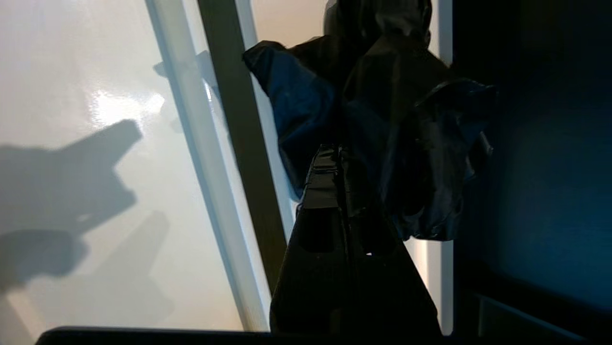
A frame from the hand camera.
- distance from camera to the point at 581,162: 15.0 inches
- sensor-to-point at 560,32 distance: 13.8 inches
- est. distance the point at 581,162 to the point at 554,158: 1.1 inches
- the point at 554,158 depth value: 15.7 inches
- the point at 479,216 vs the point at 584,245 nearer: the point at 584,245
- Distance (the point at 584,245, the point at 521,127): 7.2 inches
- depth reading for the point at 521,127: 16.3 inches
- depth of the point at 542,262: 18.0 inches
